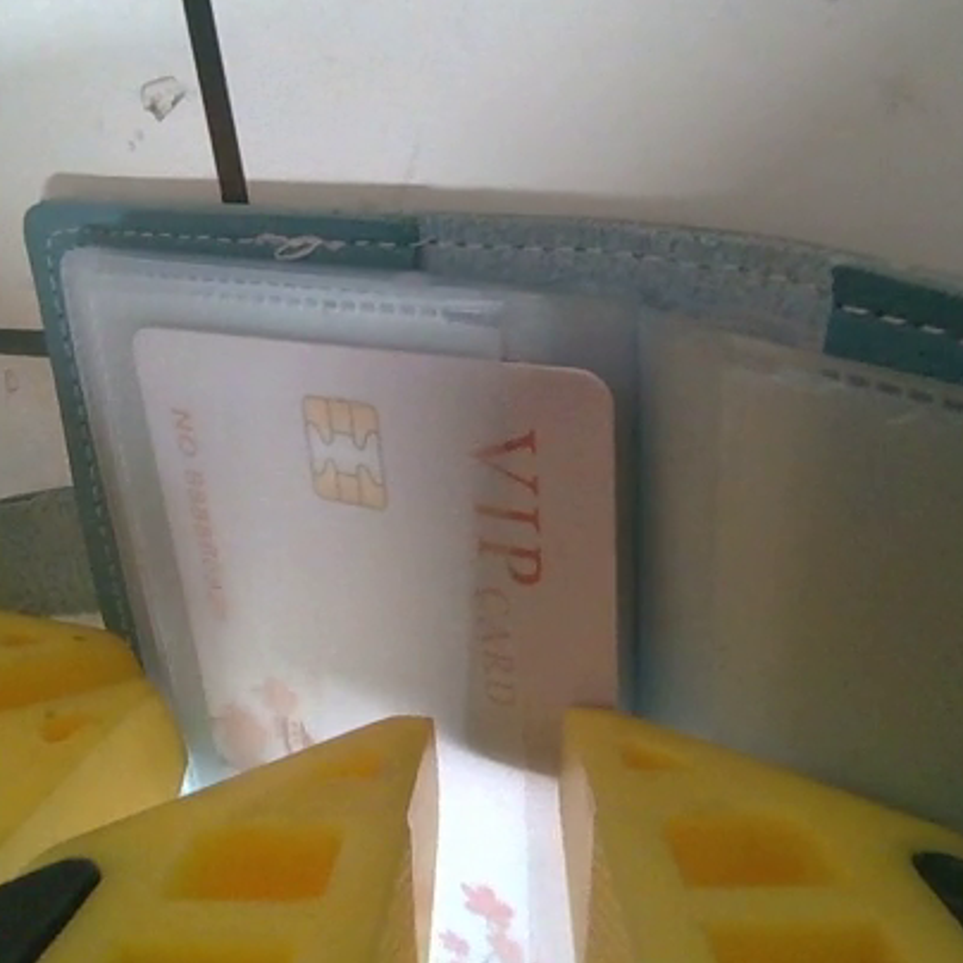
The arm brings its fingertips to the pale credit card at 392,518 by translating the gripper one centimetre to the left, two centimetres up and one centimetre forward.
